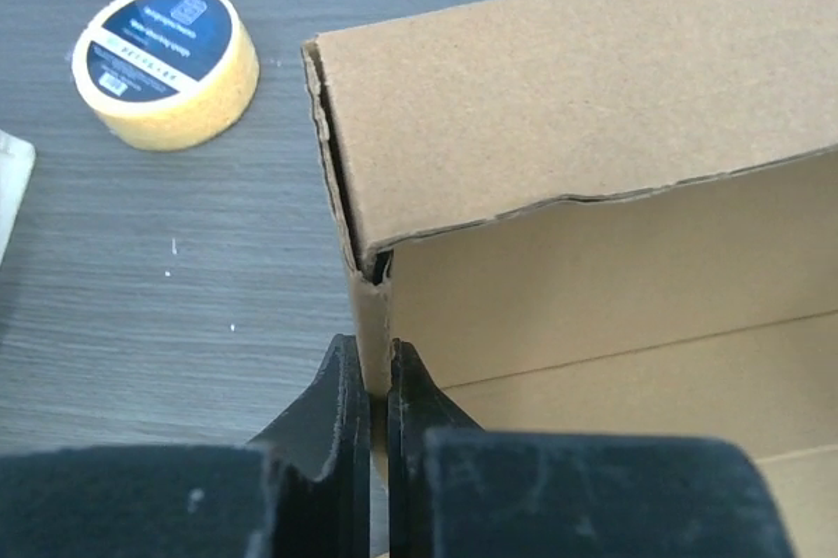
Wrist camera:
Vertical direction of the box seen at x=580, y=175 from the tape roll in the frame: down
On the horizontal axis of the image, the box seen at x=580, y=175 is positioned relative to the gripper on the right.
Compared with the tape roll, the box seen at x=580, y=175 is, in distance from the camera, closer.
